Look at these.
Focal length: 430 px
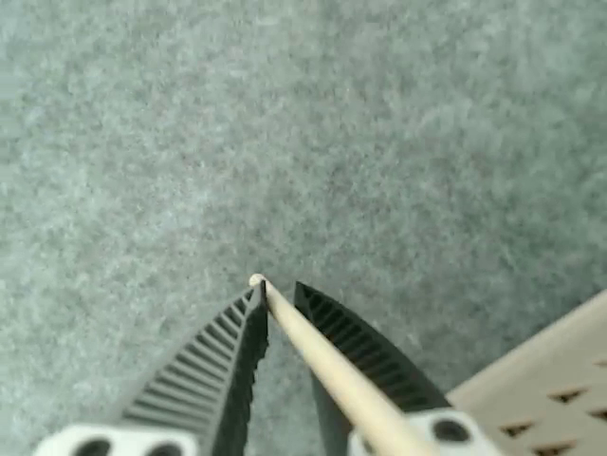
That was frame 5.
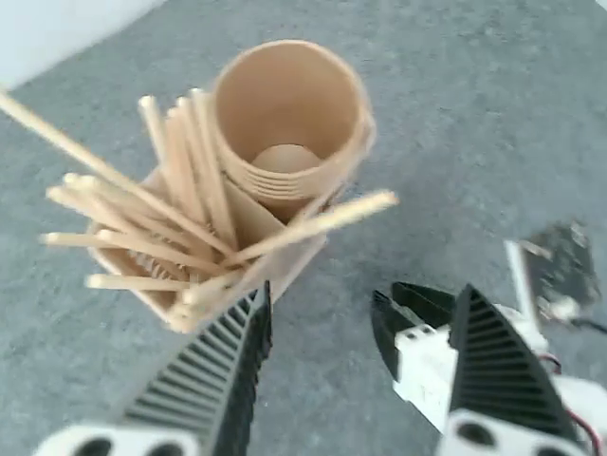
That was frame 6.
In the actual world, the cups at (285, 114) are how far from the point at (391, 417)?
The distance is about 23.3 centimetres.
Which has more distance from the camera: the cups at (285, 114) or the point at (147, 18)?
That would be the point at (147, 18).
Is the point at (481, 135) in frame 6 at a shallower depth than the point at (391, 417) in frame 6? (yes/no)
no
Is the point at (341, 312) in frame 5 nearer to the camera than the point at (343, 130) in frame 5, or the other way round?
The point at (341, 312) in frame 5 is nearer.
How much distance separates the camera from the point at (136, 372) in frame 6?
Around 32.2 centimetres.
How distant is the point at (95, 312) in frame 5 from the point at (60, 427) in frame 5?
3.9 centimetres or so.
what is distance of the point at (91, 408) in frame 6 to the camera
Maybe 31.0 centimetres.
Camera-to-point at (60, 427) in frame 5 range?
I'd say 14.2 centimetres.
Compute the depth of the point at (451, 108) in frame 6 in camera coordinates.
Looks like 43.6 centimetres.
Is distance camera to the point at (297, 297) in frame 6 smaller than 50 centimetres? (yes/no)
yes
